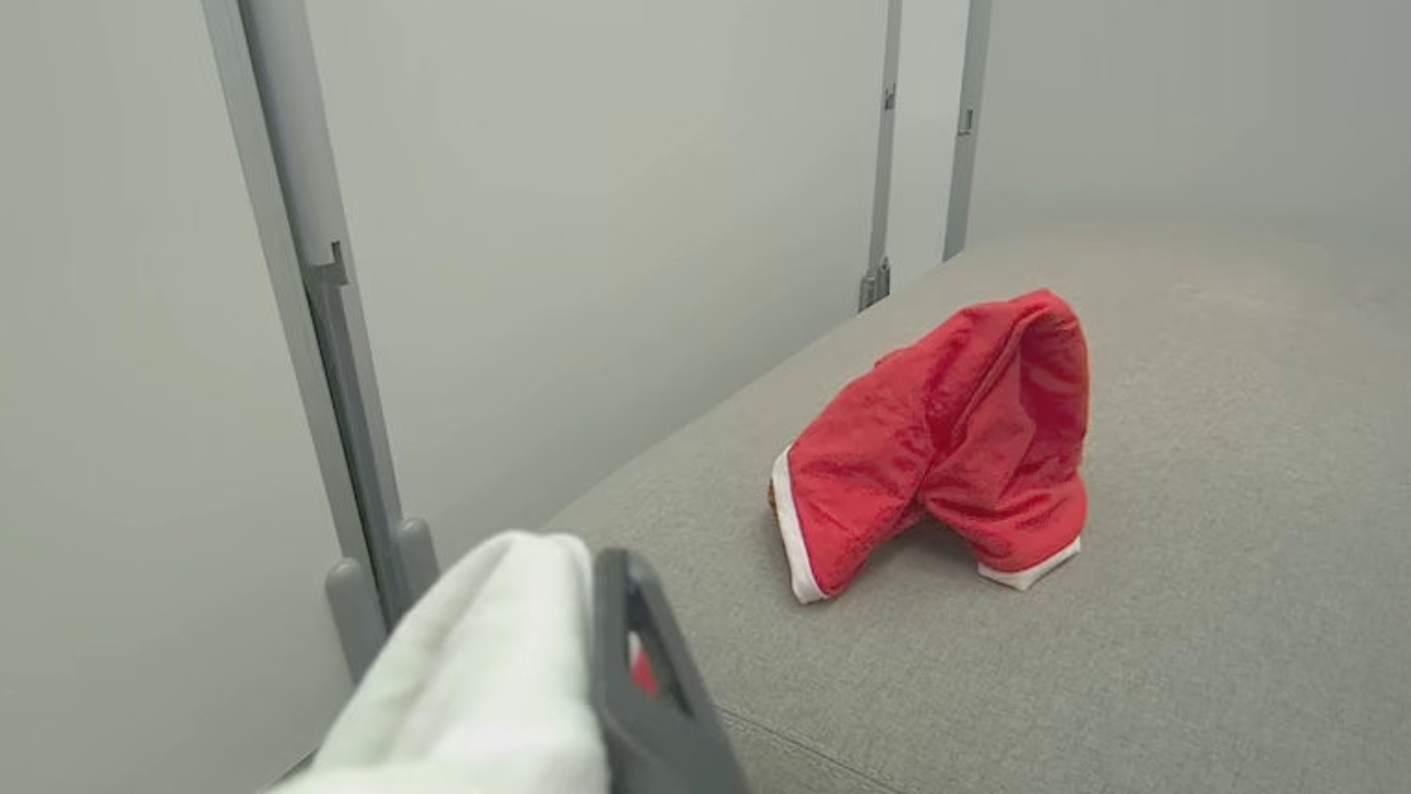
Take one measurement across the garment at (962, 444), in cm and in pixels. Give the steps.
Physical size ≈ 16.3 cm
Endpoints: (778, 455), (1085, 437)
Apparent size = √((1085 - 778)² + (455 - 437)²) = 308 px
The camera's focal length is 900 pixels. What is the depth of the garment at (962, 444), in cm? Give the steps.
Depth = focal length × physical size / apparent size = 900 × 16.3 / 308 = 47.6 cm
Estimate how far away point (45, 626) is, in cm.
59.5
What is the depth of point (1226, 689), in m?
0.40
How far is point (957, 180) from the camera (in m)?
1.43
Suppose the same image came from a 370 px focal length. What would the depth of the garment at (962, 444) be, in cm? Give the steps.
Depth = focal length × physical size / apparent size = 370 × 16.3 / 308 = 19.6 cm
